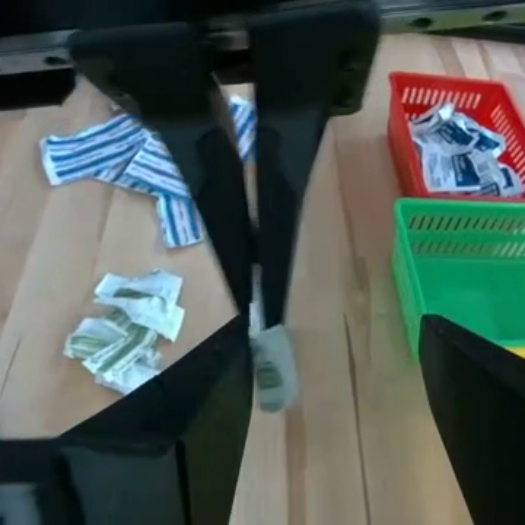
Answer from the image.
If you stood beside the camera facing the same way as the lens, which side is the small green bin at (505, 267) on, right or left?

right

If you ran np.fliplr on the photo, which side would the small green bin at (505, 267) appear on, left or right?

left

